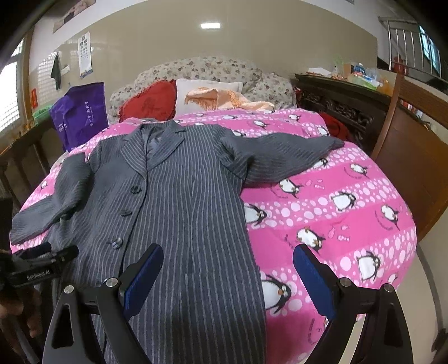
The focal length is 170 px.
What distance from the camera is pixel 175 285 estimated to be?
0.587 ft

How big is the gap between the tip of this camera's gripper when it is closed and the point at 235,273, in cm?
8.3

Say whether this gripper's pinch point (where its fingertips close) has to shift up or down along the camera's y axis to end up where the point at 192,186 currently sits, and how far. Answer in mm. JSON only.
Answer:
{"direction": "up", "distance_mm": 60}

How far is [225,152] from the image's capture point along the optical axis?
387 mm

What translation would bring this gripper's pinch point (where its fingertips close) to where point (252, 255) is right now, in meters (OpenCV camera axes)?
(0.033, 0.037, 0.082)

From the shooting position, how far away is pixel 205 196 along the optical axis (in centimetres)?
30.0

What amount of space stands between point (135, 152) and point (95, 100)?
1.946 feet

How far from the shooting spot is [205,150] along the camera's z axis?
391 millimetres

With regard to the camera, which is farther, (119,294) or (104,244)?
(104,244)

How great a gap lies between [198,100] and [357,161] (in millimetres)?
813

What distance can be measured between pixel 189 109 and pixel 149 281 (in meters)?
0.945

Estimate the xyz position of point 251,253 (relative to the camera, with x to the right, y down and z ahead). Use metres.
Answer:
(0.033, 0.071, 0.214)

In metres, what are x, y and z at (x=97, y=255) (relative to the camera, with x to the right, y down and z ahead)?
(-0.193, 0.085, 0.197)

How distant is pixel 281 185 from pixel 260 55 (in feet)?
3.989

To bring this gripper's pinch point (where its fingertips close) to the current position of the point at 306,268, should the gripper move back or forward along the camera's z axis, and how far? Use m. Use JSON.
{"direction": "back", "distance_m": 0.038}

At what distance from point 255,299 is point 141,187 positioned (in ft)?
0.953

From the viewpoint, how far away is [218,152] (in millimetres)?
383

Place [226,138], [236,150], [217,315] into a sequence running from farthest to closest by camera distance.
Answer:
[226,138] → [236,150] → [217,315]

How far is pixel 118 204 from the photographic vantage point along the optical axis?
0.280 metres

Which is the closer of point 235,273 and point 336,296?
point 336,296

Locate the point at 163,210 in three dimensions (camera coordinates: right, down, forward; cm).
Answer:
(-10.4, 2.0, 27.4)

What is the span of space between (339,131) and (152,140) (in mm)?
738

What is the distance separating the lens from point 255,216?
293mm

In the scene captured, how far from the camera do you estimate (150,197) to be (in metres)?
0.299

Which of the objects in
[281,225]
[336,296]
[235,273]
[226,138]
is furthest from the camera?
[226,138]

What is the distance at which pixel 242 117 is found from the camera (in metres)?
0.544

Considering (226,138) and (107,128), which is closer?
(226,138)
